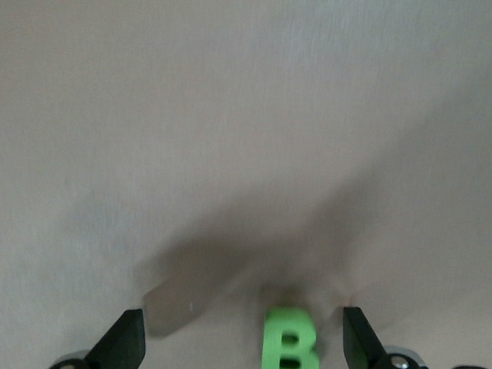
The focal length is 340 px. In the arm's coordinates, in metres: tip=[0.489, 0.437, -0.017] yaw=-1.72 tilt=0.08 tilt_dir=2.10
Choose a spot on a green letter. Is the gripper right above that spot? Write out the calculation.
Green letter: pixel (290, 358)
Spot straight below the gripper: (243, 314)
Offset right in the picture ≈ 0.022 m
Offset up in the picture ≈ -0.013 m
Picture right, in the arm's axes = (cos(yaw), sin(yaw)) = (cos(-1.72), sin(-1.72)) = (-0.149, -0.989)
Picture up, in the arm's axes = (-sin(yaw), cos(yaw)) = (0.989, -0.149)
Move = offset right * picture right + offset up * picture up = 0.022 * (-0.149, -0.989) + (-0.013) * (0.989, -0.149) = (-0.016, -0.020) m
Goal = tip + move = (0.489, 0.437) + (-0.016, -0.020) = (0.473, 0.417) m
Distance to move = sqrt((-0.016)^2 + (-0.020)^2) = 0.026 m
Lined up (within 0.02 m)? 0.026 >= 0.02, so no
